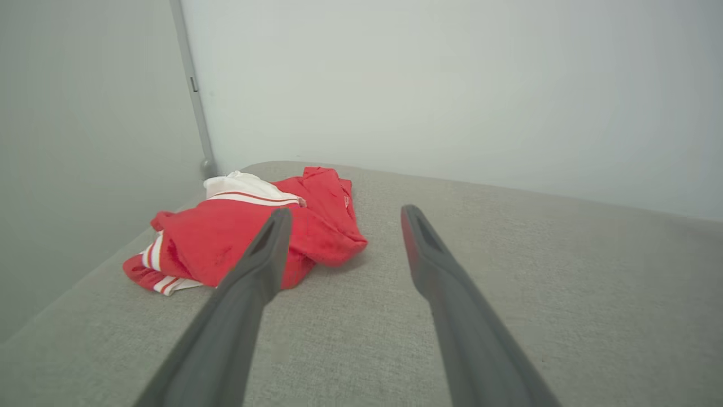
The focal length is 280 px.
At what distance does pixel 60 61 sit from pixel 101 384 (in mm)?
560

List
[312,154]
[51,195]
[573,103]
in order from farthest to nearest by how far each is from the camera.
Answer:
[312,154], [573,103], [51,195]

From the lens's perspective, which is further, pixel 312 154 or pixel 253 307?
pixel 312 154

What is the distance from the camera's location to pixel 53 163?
1.498 feet

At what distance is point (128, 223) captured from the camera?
2.005ft

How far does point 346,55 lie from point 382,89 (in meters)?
0.109

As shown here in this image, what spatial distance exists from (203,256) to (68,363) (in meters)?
0.122

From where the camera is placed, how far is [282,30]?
2.044 feet

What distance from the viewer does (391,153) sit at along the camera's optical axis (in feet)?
2.287

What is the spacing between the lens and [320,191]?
38.3cm

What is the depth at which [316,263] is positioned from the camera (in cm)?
27.9

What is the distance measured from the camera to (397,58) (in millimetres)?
595

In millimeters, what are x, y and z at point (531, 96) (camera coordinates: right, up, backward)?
(359, 205, -567)

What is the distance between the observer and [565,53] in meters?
0.520

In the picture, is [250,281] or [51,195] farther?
[51,195]

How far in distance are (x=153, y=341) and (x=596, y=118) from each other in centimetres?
79.1

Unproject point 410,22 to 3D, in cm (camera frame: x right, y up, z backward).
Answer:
(10.6, 35.4, -56.0)

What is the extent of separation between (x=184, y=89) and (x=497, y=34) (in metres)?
0.742

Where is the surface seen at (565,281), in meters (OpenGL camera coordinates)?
(0.209, -0.088, -0.273)

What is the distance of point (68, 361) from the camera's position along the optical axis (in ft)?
0.647

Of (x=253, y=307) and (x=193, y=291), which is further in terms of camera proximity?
(x=193, y=291)

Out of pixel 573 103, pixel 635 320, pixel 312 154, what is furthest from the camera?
pixel 312 154

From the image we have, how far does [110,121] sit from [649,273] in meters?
0.896
